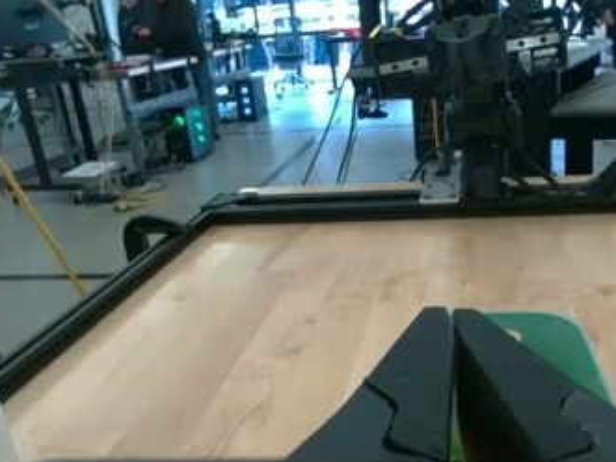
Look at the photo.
The z-distance from the camera to the point at (123,21) is 4.8 m.
Seen from the camera, the point at (453,298) lies at a depth of 0.5 m.
In camera coordinates, the point at (484,293) has a depth of 0.5 m.
The camera is separated from the point at (49,200) by 4.8 m.
From the lens, the point at (92,142) is about 5.0 m away.
